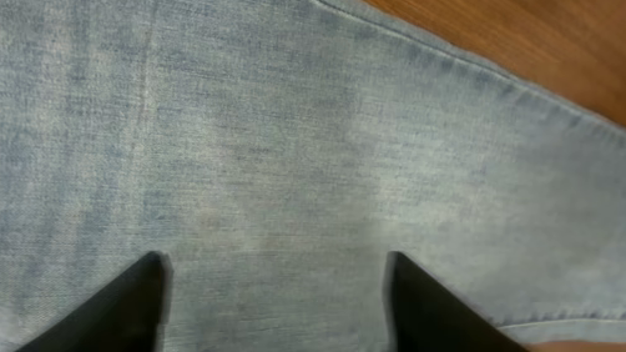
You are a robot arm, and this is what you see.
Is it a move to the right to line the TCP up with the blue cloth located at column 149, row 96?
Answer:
no
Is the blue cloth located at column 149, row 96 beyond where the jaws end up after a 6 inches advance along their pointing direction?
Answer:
no
